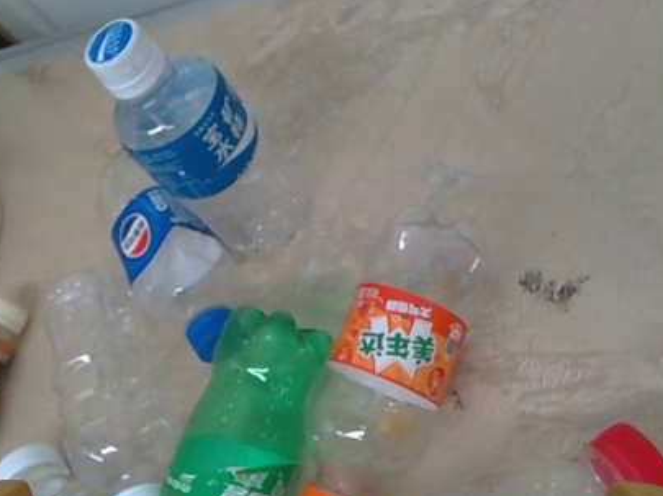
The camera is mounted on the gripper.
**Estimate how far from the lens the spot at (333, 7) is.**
It's roughly 491 millimeters from the lens.

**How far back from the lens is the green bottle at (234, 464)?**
Approximately 296 millimeters.

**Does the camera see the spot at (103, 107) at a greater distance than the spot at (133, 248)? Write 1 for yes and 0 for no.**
1

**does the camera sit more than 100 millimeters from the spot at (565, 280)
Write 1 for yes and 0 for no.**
1

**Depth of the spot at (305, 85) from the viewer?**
Depth: 466 millimeters.

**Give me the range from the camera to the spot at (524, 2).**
Looks like 418 millimeters.

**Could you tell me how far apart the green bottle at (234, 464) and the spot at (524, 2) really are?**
roughly 330 millimeters

